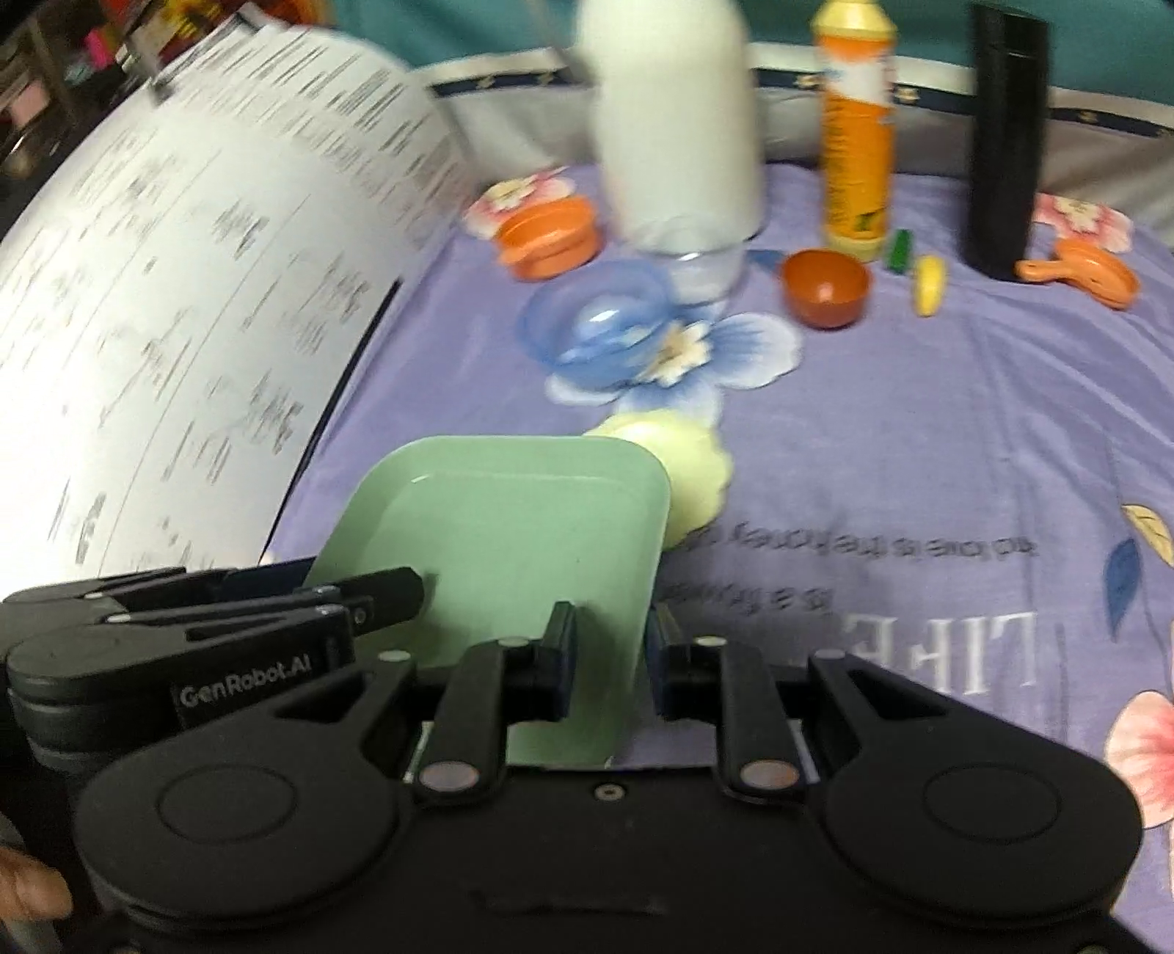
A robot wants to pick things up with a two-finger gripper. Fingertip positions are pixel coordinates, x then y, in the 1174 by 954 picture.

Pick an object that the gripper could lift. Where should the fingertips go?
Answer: [[893, 290], [960, 296]]

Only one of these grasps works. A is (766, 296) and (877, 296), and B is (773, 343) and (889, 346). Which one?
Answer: A

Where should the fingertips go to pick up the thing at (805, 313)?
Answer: [[765, 298], [883, 310]]

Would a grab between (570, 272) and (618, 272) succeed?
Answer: No

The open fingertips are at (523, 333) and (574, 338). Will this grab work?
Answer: Yes

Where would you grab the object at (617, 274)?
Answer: [[645, 324], [691, 311]]

